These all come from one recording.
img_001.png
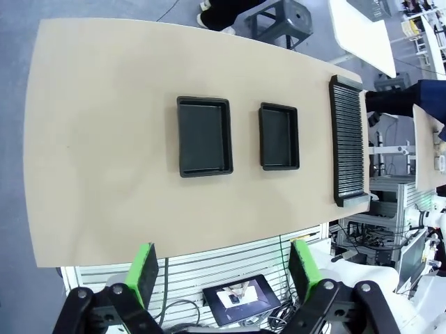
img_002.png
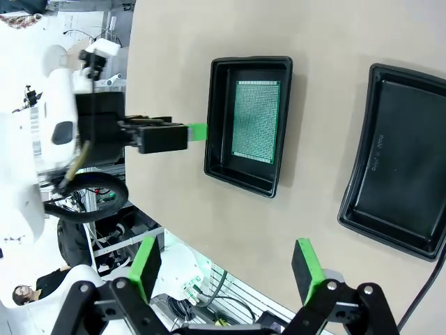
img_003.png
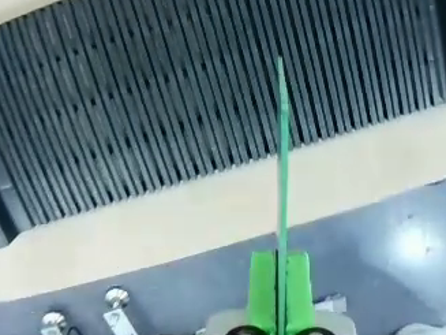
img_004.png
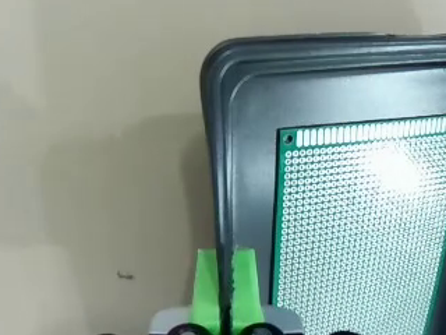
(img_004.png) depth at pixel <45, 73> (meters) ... 0.15
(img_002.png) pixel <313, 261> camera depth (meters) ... 0.11
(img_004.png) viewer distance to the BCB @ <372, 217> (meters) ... 0.16
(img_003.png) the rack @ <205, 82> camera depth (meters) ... 0.39
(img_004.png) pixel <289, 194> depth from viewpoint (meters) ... 0.15
